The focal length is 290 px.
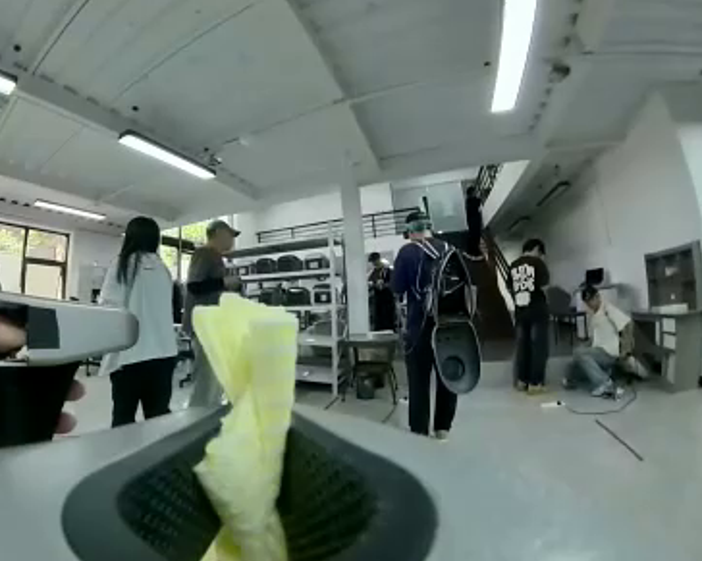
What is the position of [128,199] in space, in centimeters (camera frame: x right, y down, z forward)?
(-338.7, -126.9, 350.2)

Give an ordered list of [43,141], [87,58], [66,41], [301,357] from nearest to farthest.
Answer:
[66,41] → [87,58] → [43,141] → [301,357]

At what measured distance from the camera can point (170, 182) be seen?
11.102 feet

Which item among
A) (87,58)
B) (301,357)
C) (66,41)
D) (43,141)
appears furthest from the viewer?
(301,357)

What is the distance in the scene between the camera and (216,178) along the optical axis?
10.698 ft

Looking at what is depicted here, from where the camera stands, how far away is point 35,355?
77mm

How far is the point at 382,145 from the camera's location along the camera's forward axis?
3.380 meters

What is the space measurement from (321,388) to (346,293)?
1.181 metres

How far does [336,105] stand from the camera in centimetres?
218.9

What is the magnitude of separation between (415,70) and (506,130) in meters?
1.659

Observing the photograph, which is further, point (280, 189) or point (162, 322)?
point (280, 189)

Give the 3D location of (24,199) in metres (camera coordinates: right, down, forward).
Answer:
(-5.306, -1.331, 2.723)

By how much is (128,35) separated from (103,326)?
2326mm

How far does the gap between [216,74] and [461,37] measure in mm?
1889

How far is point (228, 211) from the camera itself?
4.299 meters

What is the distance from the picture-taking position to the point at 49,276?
134.20 inches

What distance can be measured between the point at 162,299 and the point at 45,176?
138.87 inches

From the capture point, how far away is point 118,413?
112.3cm

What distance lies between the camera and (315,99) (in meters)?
2.326

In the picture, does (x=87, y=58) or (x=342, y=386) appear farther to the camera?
(x=342, y=386)

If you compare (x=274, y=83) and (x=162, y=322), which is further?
(x=274, y=83)

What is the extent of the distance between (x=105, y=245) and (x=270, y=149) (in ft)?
12.488

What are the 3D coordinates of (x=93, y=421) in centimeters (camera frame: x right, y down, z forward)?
(-205.5, 127.8, 169.4)
